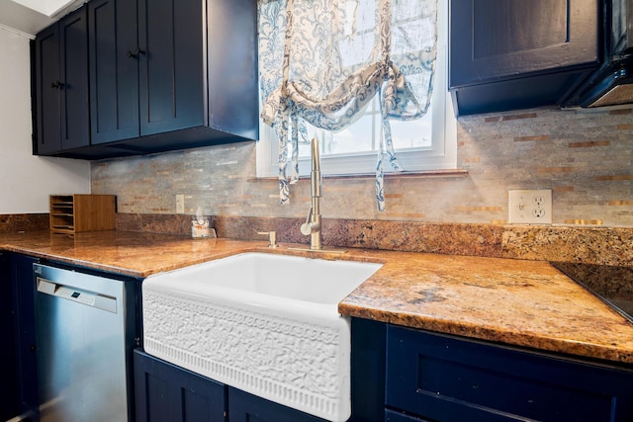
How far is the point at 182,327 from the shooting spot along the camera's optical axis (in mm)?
782

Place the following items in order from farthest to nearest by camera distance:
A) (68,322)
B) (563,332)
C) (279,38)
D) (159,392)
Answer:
(279,38)
(68,322)
(159,392)
(563,332)

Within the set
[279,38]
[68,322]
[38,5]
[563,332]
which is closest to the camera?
[563,332]

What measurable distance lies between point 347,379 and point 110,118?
5.73 feet

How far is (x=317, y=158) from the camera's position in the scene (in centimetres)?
120

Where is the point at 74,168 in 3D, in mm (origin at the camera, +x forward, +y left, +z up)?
(2244, 1808, 318)

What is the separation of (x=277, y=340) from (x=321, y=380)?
12cm

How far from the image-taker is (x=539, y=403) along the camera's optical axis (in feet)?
1.58

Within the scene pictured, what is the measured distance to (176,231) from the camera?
5.99ft

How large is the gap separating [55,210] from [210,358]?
2.06 m

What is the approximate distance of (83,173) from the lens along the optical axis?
7.54ft

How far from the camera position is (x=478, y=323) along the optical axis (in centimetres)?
51

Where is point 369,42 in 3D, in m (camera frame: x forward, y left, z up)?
(1.20, -0.21, 0.67)

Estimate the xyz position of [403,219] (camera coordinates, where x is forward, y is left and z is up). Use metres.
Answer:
(1.20, -0.35, -0.04)

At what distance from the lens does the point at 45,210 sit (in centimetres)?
211

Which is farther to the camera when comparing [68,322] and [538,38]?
[68,322]

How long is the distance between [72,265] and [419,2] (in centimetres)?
162

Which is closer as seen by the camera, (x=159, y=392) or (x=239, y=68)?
(x=159, y=392)

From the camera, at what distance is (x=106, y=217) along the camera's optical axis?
6.80 ft

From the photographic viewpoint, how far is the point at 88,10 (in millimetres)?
1646

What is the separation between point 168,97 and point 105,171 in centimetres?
125

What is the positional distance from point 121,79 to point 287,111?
0.92 metres

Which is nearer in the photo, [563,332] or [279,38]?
[563,332]
